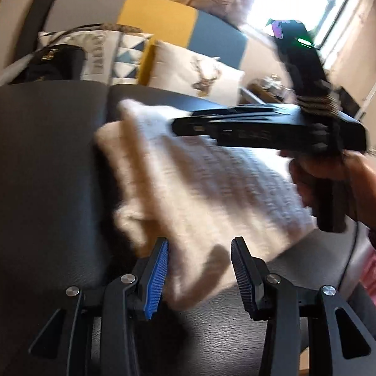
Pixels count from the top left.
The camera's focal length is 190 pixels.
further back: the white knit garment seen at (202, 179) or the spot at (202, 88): The spot at (202, 88)
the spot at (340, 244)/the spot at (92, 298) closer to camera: The spot at (92, 298)
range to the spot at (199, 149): 20.5 cm
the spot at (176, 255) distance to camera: 12.7 cm
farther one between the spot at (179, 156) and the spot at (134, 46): The spot at (134, 46)
